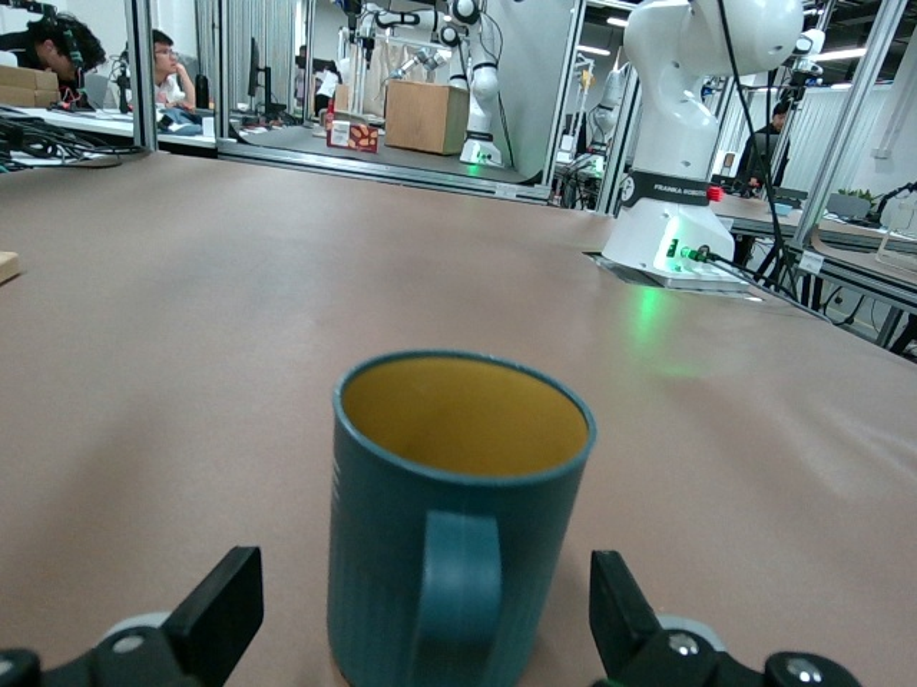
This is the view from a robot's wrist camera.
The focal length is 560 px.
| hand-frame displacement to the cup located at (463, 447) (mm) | 10 to the right, 21 up, 48 forward |
